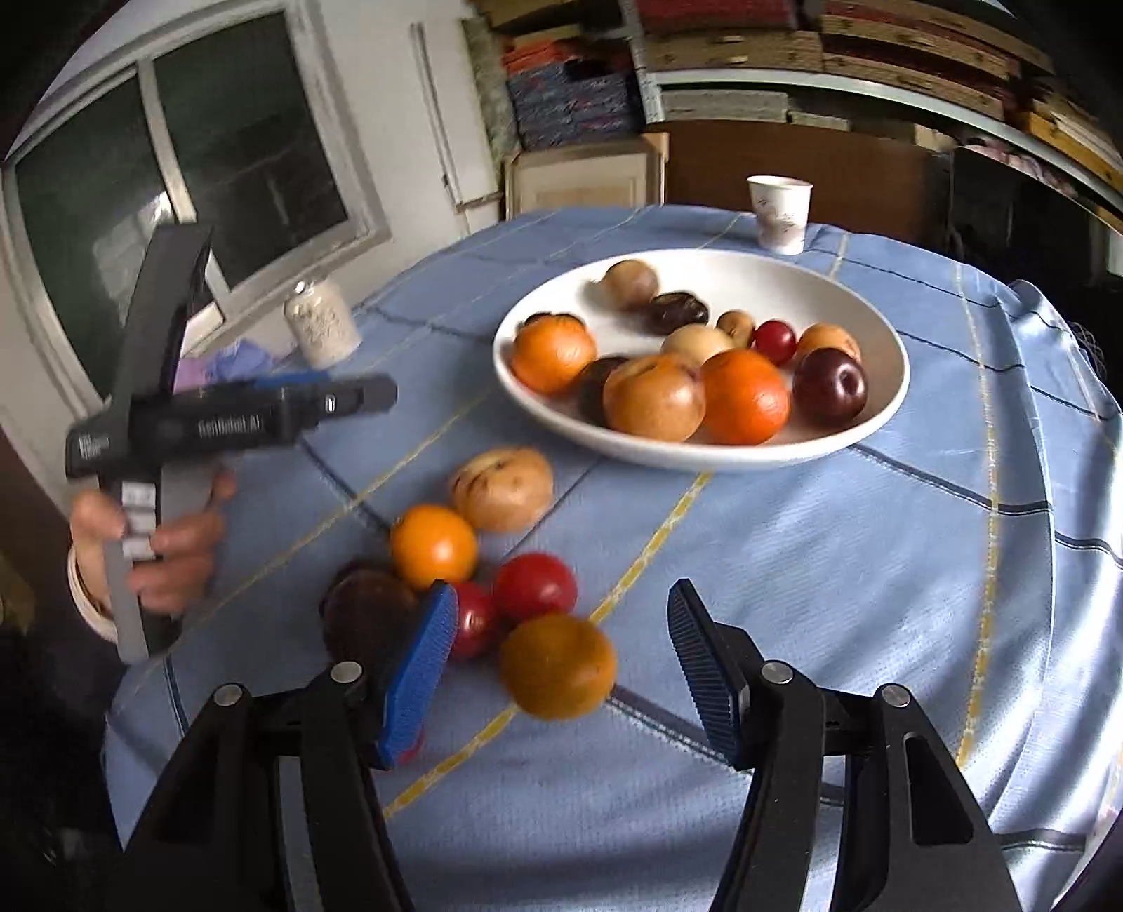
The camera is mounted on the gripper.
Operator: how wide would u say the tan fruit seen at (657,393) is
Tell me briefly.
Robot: About 41 millimetres across.
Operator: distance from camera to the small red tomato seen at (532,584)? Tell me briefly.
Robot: Roughly 151 millimetres from the viewpoint.
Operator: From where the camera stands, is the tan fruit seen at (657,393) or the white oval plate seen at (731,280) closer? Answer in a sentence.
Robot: It's the tan fruit.
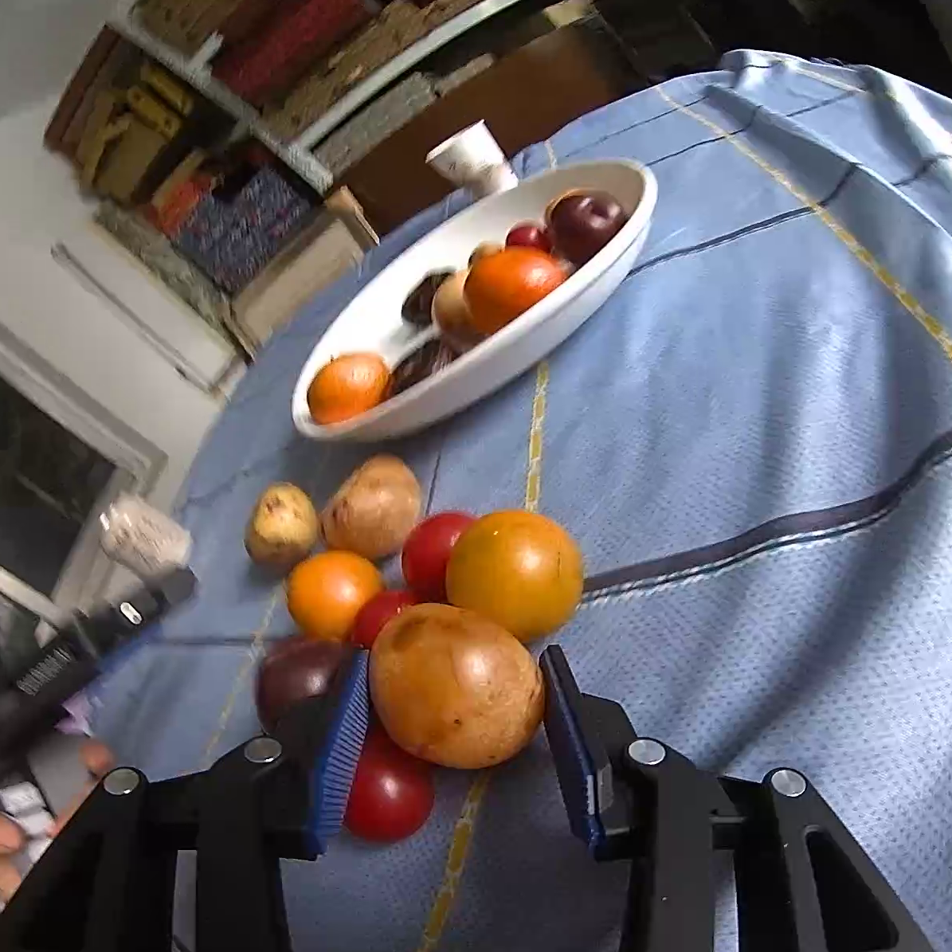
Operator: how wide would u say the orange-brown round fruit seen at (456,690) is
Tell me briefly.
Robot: About 41 millimetres across.
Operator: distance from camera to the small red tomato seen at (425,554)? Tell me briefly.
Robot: Roughly 155 millimetres from the viewpoint.
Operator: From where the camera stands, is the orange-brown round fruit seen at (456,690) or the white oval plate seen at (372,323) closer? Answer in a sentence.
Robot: It's the orange-brown round fruit.
